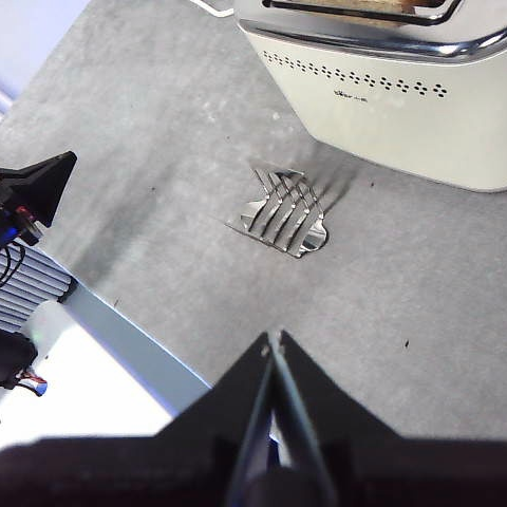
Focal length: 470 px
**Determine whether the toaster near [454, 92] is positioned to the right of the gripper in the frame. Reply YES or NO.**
YES

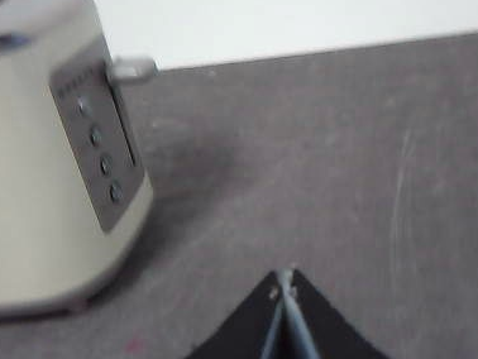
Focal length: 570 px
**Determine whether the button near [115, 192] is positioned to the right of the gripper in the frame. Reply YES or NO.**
NO

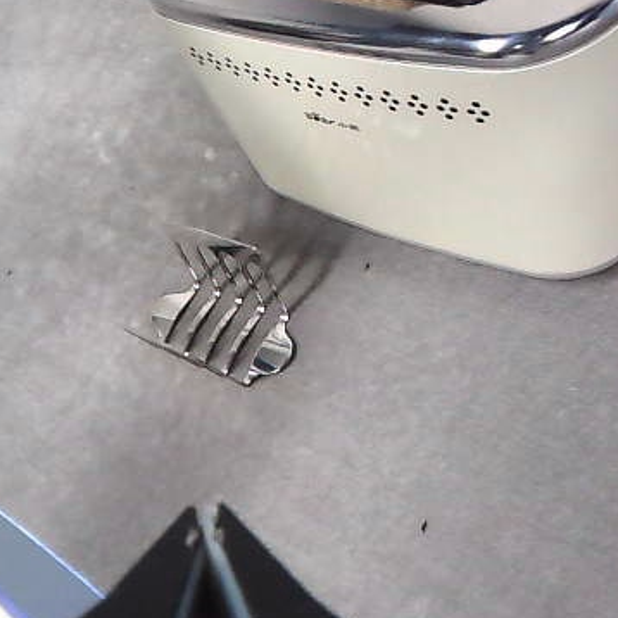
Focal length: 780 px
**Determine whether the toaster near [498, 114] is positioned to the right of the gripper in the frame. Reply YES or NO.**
YES

